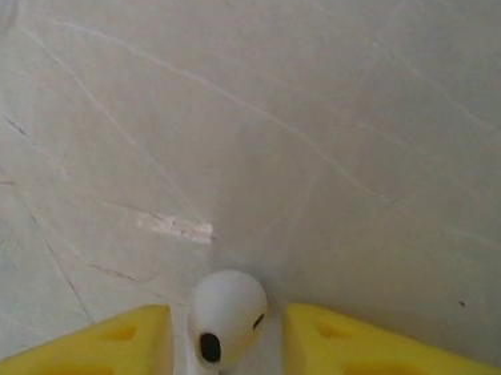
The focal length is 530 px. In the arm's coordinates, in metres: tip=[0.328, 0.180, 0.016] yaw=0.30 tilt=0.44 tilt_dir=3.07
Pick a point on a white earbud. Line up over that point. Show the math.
White earbud: at (227, 310)
Going straight down, the gripper lands at: (226, 331)
Error right in the picture ≈ 0.001 m
Error up in the picture ≈ 0.005 m
Picture right, in the arm's axes = (cos(yaw), sin(yaw)) = (cos(0.30), sin(0.30)) = (0.955, 0.296)
Picture up, in the arm's axes = (-sin(yaw), cos(yaw)) = (-0.296, 0.955)
Move = error right * picture right + error up * picture up = 0.001 * (0.955, 0.296) + 0.005 * (-0.296, 0.955) = (-0.001, 0.005) m
Target = tip + move = (0.328, 0.180) + (-0.001, 0.005) = (0.327, 0.185) m
Length of the move = sqrt((-0.001)^2 + 0.005^2) = 0.005 m
Lined up before moving (within 0.02 m)? 0.005 < 0.02, so yes
